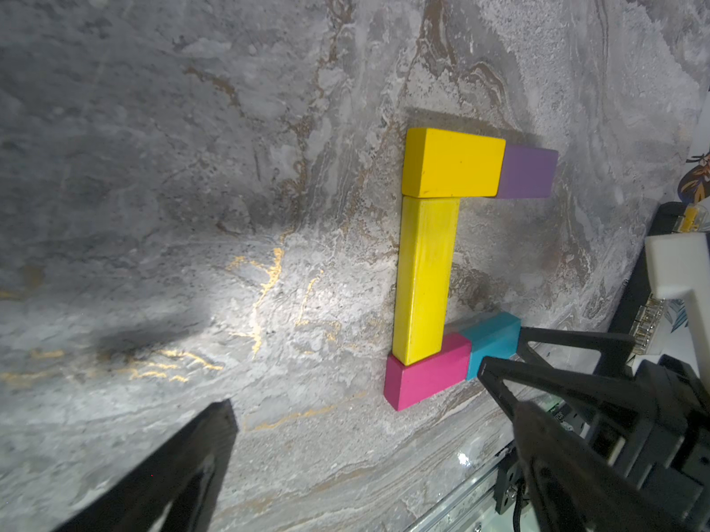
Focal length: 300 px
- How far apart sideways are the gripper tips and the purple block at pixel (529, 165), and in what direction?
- Right: 9.6 cm.
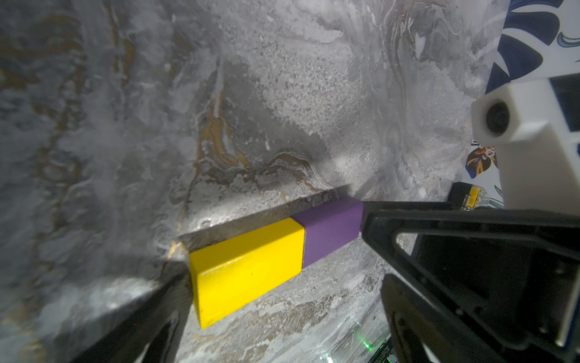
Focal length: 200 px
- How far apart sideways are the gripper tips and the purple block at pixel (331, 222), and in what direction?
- Right: 2.9 cm.
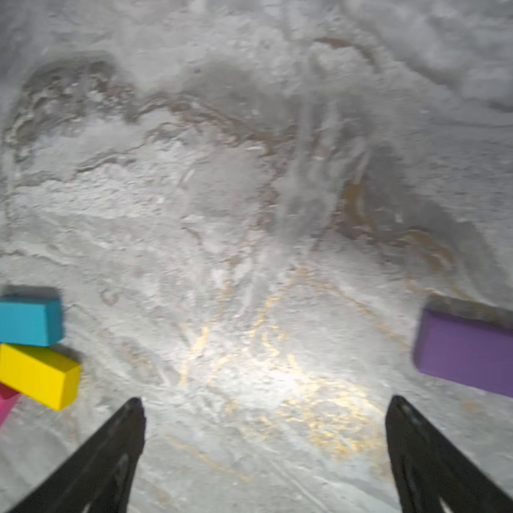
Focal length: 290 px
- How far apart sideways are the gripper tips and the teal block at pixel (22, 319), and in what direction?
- Left: 17.9 cm.
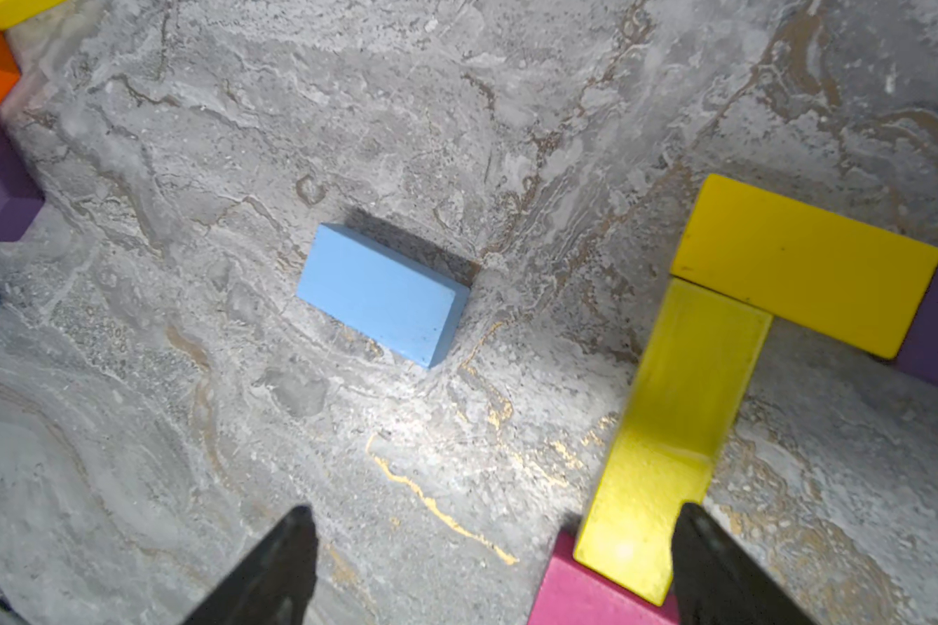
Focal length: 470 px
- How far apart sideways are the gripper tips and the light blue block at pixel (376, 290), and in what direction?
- Left: 4.5 cm.
